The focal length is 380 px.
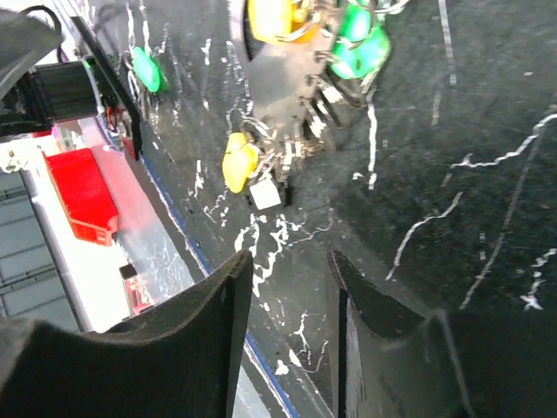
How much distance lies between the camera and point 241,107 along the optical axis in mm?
206

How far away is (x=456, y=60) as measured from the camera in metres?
0.099

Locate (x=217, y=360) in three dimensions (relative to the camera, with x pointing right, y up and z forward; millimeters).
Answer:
(-15, -37, 92)

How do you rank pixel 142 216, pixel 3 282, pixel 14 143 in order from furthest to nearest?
pixel 3 282 → pixel 14 143 → pixel 142 216

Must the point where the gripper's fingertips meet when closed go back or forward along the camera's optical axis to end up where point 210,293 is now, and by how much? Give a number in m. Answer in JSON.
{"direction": "back", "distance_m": 0.052}

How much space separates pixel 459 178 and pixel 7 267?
2680mm

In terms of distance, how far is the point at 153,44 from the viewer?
28.7 centimetres

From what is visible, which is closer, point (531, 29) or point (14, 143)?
point (531, 29)

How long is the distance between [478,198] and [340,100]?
2.45 inches

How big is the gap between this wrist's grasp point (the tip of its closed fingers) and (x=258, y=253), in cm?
10.2

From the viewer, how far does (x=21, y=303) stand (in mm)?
2142

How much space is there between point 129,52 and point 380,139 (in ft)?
0.951

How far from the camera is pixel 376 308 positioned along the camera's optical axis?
8.4 centimetres

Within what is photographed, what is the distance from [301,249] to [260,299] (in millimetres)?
88

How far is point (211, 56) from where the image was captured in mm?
216

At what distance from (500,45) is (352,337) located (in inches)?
3.08

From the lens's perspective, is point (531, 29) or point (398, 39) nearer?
point (531, 29)

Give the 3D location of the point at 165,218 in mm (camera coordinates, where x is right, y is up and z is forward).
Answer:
(-122, -10, 421)

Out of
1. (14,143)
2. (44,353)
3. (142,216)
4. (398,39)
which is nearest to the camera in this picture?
(44,353)

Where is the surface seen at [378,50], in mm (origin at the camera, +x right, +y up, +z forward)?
(32, 51, 119)

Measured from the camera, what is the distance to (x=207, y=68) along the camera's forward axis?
22.5 cm

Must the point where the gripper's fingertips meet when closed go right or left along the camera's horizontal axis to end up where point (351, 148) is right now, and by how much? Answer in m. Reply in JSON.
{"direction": "right", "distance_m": 0.025}

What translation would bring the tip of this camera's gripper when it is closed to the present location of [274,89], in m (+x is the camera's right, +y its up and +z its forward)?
(-0.005, 0.074, 0.026)

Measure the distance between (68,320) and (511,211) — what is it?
8.043 ft

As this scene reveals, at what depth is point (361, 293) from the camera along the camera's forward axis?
9.4 centimetres

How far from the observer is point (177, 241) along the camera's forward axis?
0.413 m

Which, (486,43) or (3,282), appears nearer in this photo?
(486,43)
